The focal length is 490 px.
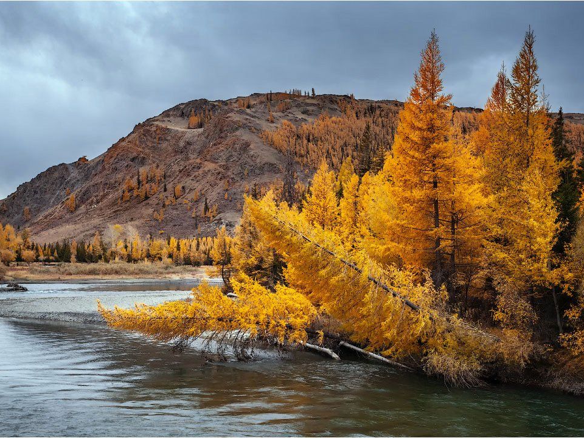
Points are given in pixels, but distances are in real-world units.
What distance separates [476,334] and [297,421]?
9356mm

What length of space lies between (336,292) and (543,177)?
15.5 m

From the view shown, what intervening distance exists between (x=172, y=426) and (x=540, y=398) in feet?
44.9

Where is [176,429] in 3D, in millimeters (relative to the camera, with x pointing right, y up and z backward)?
(-3452, -6258, -14491)

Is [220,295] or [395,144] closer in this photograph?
[220,295]

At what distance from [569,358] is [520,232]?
17.9 feet

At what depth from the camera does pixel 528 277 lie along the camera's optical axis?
2163 centimetres

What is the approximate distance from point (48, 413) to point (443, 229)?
19.4 m

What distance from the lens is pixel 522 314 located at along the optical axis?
2017 centimetres

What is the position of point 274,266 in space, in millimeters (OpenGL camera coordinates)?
(-1756, -4590, -47535)

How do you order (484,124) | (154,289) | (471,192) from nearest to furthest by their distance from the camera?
(471,192) → (484,124) → (154,289)

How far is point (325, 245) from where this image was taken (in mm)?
21724

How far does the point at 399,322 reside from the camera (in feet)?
68.1

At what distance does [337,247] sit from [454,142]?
9.67 m

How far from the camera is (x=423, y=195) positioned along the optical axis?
25873 mm

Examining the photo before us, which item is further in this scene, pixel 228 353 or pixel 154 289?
pixel 154 289

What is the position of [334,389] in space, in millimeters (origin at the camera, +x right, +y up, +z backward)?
(1696, -6747, -19446)

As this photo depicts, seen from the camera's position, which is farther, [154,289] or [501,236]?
[154,289]

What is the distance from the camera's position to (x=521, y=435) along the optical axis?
14893 mm

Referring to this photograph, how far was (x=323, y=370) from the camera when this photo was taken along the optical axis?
22.8 meters

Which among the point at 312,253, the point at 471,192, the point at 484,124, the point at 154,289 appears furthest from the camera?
the point at 154,289

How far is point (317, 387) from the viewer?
779 inches

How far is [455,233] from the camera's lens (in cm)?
2646
